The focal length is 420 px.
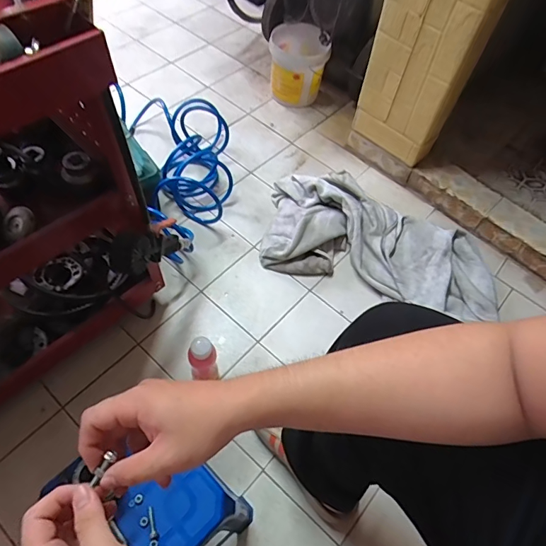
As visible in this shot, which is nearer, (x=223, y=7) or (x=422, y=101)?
(x=422, y=101)

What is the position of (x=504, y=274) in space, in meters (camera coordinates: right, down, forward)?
(0.675, 0.003, 1.229)

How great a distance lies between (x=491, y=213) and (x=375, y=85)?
20.20 inches

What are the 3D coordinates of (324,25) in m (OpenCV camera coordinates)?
(0.176, -0.849, 1.443)

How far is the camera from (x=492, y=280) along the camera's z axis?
1.17 metres

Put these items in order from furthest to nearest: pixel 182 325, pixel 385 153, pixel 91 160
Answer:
pixel 385 153 > pixel 182 325 > pixel 91 160

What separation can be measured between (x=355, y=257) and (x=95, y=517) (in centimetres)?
94.8

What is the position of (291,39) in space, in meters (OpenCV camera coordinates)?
(0.063, -0.813, 1.470)

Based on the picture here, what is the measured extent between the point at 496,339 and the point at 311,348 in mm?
710

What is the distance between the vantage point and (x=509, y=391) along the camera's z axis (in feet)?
1.10

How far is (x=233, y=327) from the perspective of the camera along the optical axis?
105.2cm

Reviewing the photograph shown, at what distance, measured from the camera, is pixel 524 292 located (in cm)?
120.7

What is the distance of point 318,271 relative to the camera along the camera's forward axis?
1.14 metres

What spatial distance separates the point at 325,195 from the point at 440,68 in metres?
0.43

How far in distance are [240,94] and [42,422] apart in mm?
1257

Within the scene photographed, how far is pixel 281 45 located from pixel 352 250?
0.81m

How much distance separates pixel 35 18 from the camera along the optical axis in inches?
19.19

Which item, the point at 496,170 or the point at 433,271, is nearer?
the point at 433,271

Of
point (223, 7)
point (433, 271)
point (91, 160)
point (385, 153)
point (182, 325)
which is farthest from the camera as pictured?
point (223, 7)

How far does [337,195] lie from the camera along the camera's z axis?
1198 mm

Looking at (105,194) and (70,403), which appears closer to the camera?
(105,194)

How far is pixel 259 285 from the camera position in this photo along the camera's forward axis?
3.671 feet

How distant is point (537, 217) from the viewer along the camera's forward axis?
1.27m
